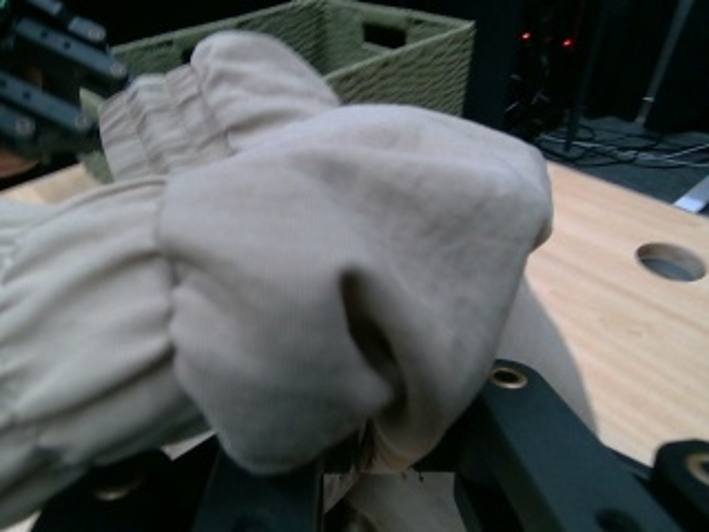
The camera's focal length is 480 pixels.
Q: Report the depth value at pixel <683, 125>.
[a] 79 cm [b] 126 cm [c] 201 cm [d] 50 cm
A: c
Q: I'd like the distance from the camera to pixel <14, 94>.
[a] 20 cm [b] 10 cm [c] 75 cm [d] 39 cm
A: a
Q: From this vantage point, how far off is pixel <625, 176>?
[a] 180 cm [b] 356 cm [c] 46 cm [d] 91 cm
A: a
